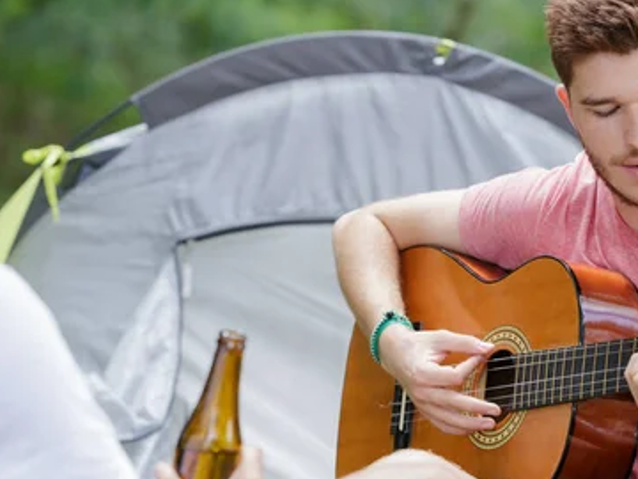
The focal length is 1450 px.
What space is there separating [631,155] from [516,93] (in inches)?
44.5

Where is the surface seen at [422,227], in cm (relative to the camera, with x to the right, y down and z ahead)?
(18, -2, 257)

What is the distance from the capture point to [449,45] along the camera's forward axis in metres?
3.20

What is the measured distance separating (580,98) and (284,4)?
15.6 feet

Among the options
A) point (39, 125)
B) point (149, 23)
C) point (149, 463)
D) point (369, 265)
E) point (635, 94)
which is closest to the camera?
point (635, 94)

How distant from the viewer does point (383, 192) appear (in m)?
3.20

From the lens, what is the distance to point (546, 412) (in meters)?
2.15

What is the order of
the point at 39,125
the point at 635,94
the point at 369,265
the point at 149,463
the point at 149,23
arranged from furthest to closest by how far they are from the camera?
the point at 39,125, the point at 149,23, the point at 149,463, the point at 369,265, the point at 635,94

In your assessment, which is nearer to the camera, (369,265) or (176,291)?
(369,265)

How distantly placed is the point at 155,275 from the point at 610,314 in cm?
138

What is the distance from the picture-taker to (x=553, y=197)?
231 cm

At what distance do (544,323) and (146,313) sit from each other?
4.04 feet

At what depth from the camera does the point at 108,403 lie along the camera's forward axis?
310 centimetres

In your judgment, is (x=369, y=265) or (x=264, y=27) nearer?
(x=369, y=265)

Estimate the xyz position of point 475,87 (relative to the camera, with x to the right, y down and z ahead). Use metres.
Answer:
(0.35, -0.33, 3.20)

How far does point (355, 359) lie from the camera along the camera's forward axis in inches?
105

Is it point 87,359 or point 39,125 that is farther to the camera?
point 39,125

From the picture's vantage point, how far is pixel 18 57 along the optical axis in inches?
243

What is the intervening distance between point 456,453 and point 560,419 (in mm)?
271

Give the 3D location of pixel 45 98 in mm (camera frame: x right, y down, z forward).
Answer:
(-1404, -722, 7474)

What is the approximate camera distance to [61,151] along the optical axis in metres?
3.21

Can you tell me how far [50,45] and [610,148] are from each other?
14.2 ft

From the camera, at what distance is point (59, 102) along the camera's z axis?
708 centimetres
